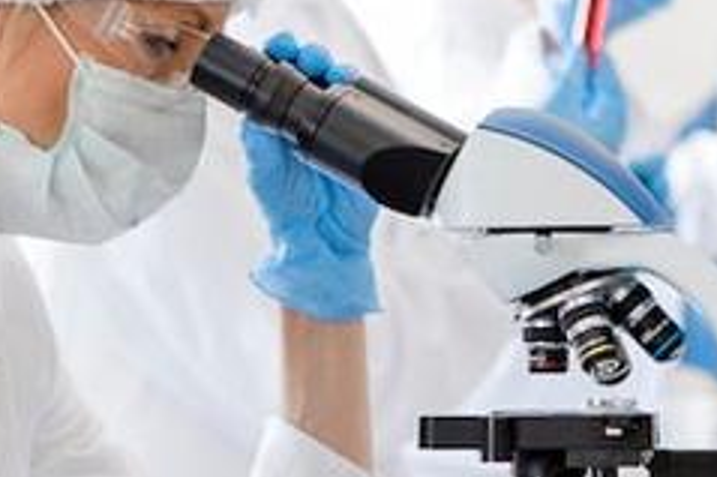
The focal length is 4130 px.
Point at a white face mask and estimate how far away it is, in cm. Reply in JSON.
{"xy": [91, 154], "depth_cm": 221.4}
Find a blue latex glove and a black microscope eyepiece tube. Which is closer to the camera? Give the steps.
Blue latex glove: at (310, 211), depth ≈ 244.5 cm
Black microscope eyepiece tube: at (337, 124), depth ≈ 203.6 cm
Compare the depths: 203.6 < 244.5
Answer: black microscope eyepiece tube
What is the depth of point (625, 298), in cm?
198.3
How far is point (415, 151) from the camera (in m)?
2.001
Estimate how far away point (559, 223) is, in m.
1.947
